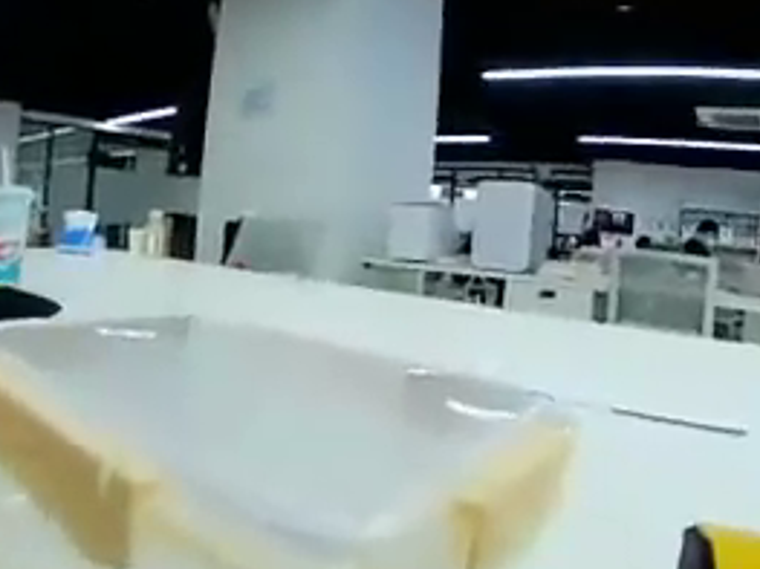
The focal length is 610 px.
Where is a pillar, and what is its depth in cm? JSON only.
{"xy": [327, 36], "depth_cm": 316.6}
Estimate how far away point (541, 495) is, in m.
0.136
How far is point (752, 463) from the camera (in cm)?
31.0
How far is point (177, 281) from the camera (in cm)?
118.5
